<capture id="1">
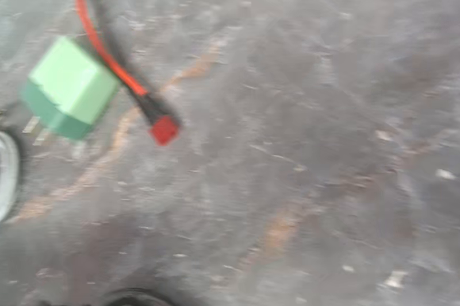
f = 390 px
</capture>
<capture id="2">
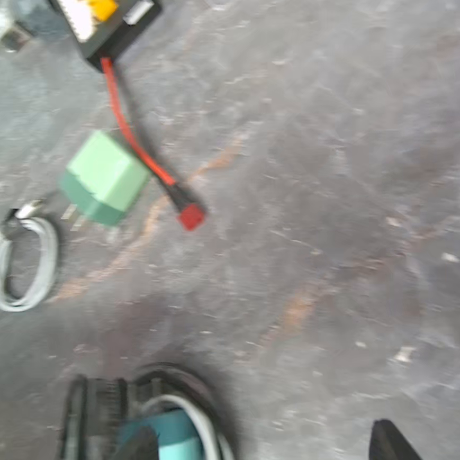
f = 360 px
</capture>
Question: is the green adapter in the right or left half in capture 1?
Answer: left

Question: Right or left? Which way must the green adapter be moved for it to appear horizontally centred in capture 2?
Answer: right

